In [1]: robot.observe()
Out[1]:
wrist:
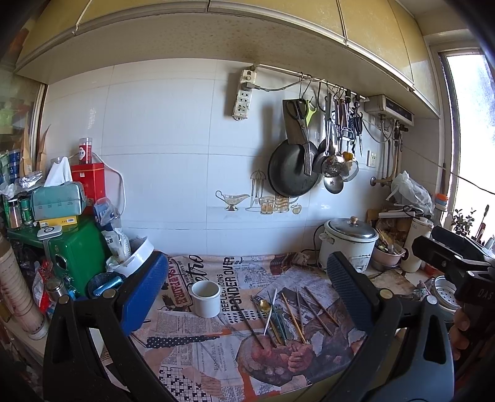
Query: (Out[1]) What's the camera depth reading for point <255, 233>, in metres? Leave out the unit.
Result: 0.787
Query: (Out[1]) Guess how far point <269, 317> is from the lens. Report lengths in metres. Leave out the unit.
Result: 0.495
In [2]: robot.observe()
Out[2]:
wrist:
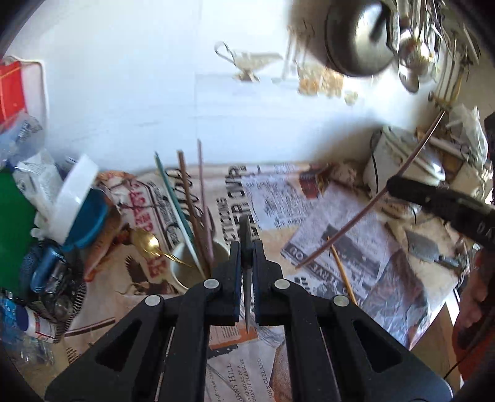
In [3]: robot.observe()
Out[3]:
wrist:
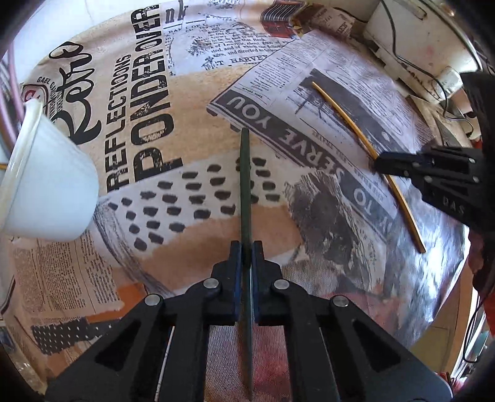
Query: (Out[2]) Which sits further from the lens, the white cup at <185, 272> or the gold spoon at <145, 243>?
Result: white cup
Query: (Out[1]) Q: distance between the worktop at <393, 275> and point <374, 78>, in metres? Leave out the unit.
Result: 0.857
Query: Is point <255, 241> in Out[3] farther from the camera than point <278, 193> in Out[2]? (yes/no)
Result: No.
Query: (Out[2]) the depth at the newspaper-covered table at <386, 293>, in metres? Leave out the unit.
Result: 0.298
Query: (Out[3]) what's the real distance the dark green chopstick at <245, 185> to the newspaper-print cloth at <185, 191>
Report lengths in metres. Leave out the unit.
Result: 0.043
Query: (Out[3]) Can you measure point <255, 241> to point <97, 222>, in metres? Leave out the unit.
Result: 0.126
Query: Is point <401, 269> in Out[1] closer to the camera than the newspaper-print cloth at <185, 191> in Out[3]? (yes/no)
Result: No.
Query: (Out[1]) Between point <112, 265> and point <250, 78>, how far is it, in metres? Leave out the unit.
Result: 0.803
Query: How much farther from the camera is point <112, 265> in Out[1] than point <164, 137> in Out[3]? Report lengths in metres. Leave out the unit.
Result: 0.329
